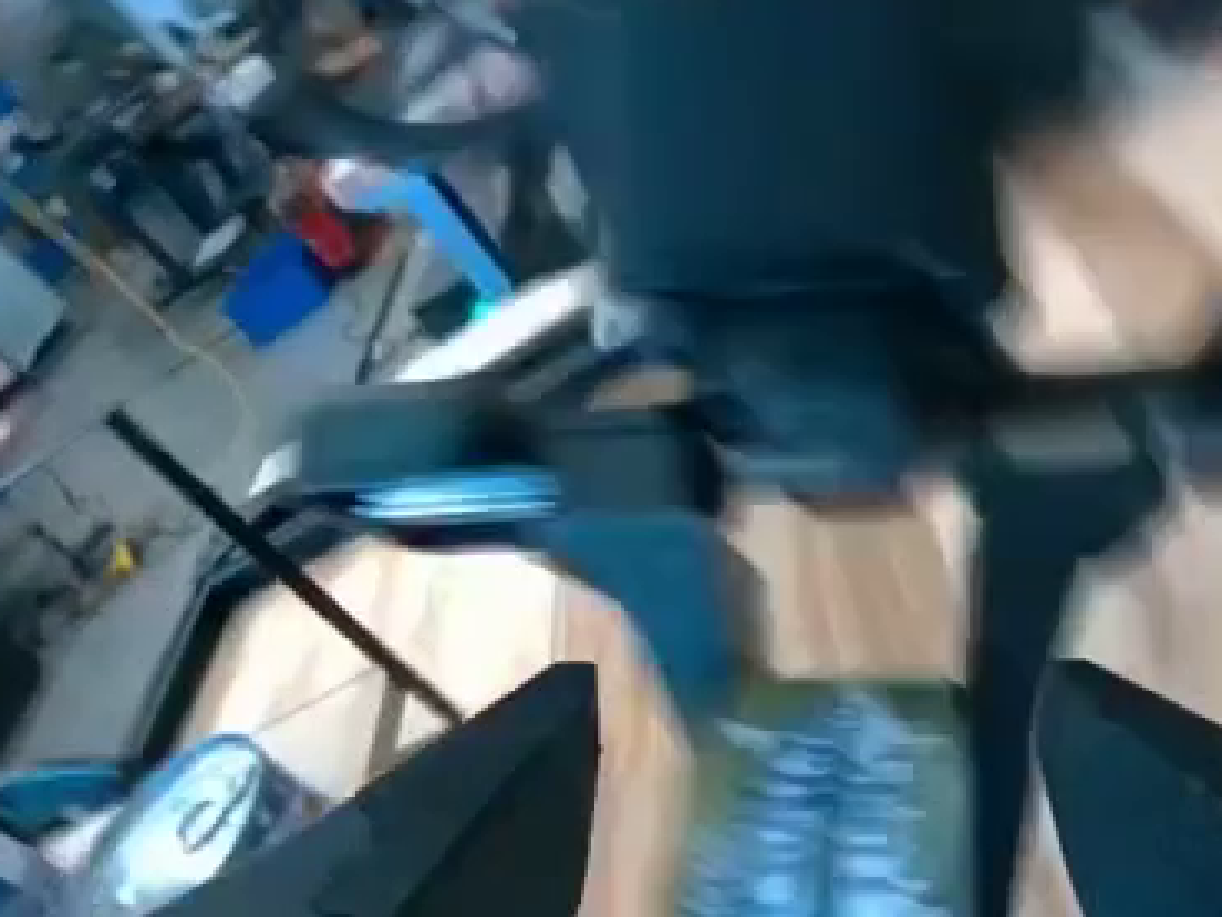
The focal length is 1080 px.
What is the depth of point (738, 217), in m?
0.12
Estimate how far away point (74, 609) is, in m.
3.44
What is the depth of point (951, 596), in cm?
34.4
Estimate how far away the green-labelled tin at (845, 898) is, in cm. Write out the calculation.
Actual size ~ 3.1 cm
Edges: (679, 898), (964, 898)
Size in the image = 964 - 679 = 285 px
Depth = focal length * actual size / size in the image = 1080 * 3.1 / 285 = 11.7 cm
